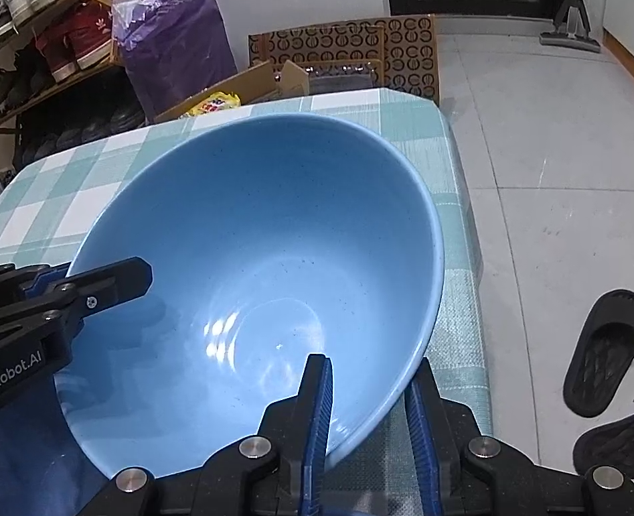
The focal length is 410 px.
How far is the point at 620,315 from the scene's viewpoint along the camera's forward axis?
1.947 feet

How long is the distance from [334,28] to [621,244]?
2.875 feet

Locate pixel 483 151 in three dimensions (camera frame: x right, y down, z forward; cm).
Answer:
(43.5, -28.8, 100.3)

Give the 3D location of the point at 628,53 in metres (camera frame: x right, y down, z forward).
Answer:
(1.182, -0.823, 1.112)

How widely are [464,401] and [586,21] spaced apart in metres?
1.778

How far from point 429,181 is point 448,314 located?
12.8cm

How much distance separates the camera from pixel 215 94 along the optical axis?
2.810 ft

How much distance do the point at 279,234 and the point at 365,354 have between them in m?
0.081

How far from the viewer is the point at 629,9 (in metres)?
0.999

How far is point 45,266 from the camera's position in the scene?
172mm

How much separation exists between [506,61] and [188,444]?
5.202ft

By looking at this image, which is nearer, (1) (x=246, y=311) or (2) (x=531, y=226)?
(1) (x=246, y=311)

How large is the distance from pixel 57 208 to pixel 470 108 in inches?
44.09

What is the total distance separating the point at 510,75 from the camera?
1.231 meters

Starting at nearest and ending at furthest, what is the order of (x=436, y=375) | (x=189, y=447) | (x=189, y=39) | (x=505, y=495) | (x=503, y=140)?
(x=505, y=495)
(x=189, y=447)
(x=436, y=375)
(x=189, y=39)
(x=503, y=140)

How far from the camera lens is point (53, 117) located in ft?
3.547

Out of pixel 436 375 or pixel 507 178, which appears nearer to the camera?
pixel 436 375

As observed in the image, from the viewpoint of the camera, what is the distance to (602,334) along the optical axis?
0.605 meters

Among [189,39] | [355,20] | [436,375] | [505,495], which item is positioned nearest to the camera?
[505,495]

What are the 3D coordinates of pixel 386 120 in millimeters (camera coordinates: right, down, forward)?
(69, -140, 399)

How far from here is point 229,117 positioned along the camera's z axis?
18.45 inches

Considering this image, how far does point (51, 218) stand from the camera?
44.3 cm

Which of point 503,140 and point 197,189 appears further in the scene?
point 503,140
